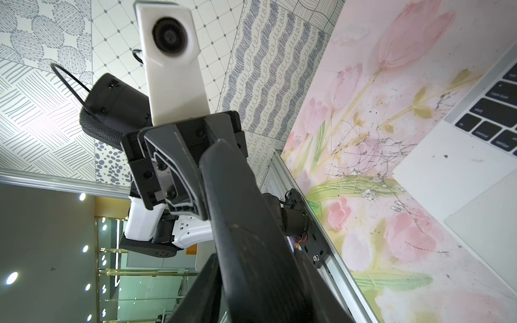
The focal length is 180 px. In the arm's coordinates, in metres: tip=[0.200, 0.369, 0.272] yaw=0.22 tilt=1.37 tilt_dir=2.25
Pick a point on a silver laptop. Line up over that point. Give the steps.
Silver laptop: pixel (456, 173)
Spot straight below the gripper: (488, 280)
Error right in the picture: about 0.029 m (measured in the arm's xy plane; from this camera angle, the point appears left of the landing spot)
Error up in the picture: about 0.099 m
Picture right, in the arm's axes = (cos(yaw), sin(yaw)) = (cos(0.22), sin(0.22)) = (0.976, 0.218)
Picture up, in the arm's axes = (-sin(yaw), cos(yaw)) = (-0.218, 0.976)
Move = error right * picture right + error up * picture up = 0.029 * (0.976, 0.218) + 0.099 * (-0.218, 0.976) = (0.007, 0.103) m
Target = tip + move = (0.200, 0.369) + (0.007, 0.103) = (0.207, 0.472) m
Length of the move = sqrt(0.007^2 + 0.103^2) = 0.103 m
Lined up before the move (within 0.02 m)? 0.103 >= 0.02, so no
